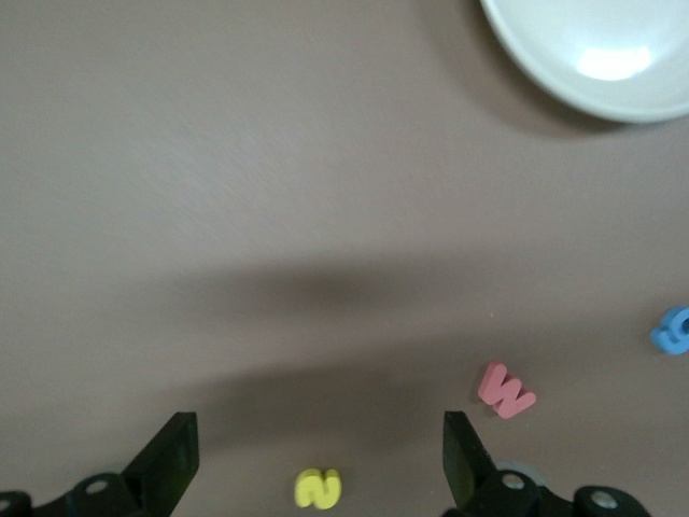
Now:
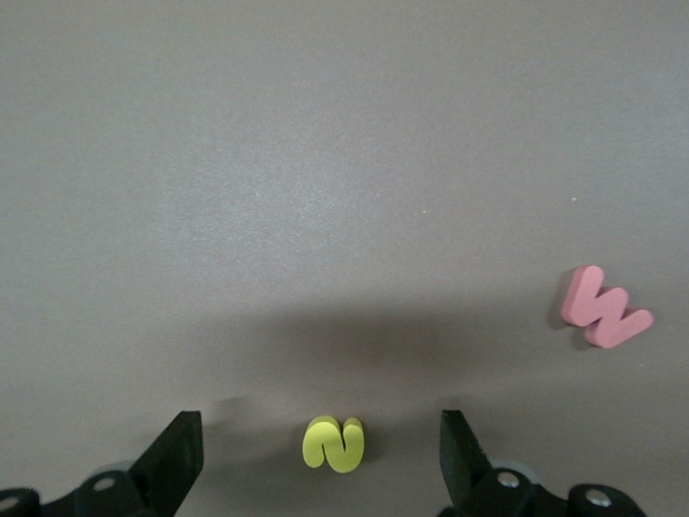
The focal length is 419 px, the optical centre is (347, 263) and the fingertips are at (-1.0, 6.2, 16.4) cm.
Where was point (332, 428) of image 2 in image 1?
[318, 479]
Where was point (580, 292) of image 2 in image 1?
[491, 381]
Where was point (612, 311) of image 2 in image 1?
[510, 394]
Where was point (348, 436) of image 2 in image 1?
[329, 484]
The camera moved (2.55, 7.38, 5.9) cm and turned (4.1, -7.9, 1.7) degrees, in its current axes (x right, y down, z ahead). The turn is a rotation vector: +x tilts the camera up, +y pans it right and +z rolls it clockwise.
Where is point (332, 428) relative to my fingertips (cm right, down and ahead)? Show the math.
Match in image 1: (318, 479)
Lens distortion: small
With the camera's turn undone = (318, 479) rotated by (-4.1, 7.9, -1.7) degrees = (383, 519)
Disparity in y = 519 - 428 = 91 px
Pixels from centre = 519 - 263 = 256 px
Depth = (focal length * move down - pixels from centre * move ahead) / disparity = (419 * 7.38 - 256 * 5.9) / 91 = (3092.22 - 1510.4) / 91 = 1581.82 / 91 = 17.4 cm
Right of the camera = (x - centre x) * depth / focal length = (332 - 347) * 17.4 / 419 = -0.6 cm
Down from the camera = (y - centre y) * depth / focal length = (428 - 263) * 17.4 / 419 = 6.9 cm
From the fingertips = (right, down, depth) - fingertips = (-0.6, 6.9, 17.4) - (-1.0, 6.2, 16.4) = (0.4, 0.7, 1.0) cm
Is that point where the fingertips would close? maybe
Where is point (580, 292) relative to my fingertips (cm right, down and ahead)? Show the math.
Match in image 1: (491, 381)
Lens distortion: small
With the camera's turn undone = (491, 381) rotated by (-4.1, 7.9, -1.7) degrees = (568, 417)
Disparity in y = 417 - 292 = 125 px
Pixels from centre = 417 - 263 = 154 px
Depth = (focal length * move down - pixels from centre * move ahead) / disparity = (419 * 7.38 - 154 * 5.9) / 125 = (3092.22 - 908.6) / 125 = 2183.62 / 125 = 17.5 cm
Right of the camera = (x - centre x) * depth / focal length = (580 - 347) * 17.5 / 419 = 9.7 cm
Down from the camera = (y - centre y) * depth / focal length = (292 - 263) * 17.5 / 419 = 1.2 cm
From the fingertips = (right, down, depth) - fingertips = (9.7, 1.2, 17.5) - (-1.0, 6.2, 16.4) = (10.7, -5.0, 1.1) cm
Is that point where the fingertips would close? no
